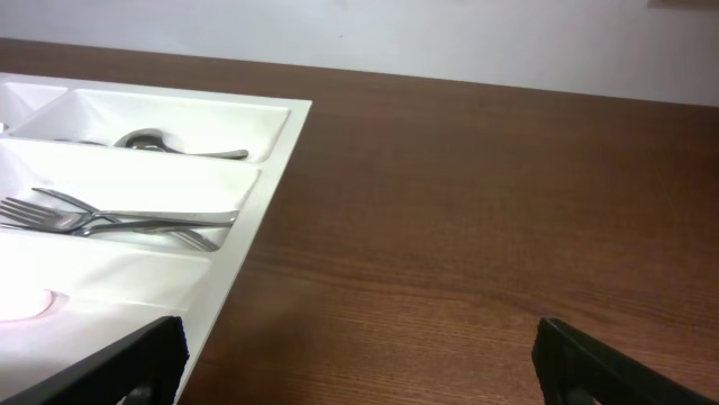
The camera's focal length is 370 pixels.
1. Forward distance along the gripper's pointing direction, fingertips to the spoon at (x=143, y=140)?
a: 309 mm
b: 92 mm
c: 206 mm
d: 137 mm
a
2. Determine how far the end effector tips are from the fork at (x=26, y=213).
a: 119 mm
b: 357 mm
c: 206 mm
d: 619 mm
b
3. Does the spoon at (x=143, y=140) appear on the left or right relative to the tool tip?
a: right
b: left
b
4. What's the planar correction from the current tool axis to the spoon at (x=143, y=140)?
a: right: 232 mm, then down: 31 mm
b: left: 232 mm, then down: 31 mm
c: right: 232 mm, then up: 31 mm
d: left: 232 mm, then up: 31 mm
b
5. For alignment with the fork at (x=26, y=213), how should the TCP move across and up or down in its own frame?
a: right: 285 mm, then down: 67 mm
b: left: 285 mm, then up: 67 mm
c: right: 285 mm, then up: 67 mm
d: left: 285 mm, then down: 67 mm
d
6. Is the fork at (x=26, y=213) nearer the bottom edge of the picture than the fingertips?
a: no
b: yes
a
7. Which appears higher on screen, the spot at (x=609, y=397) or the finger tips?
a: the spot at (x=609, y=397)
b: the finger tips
b
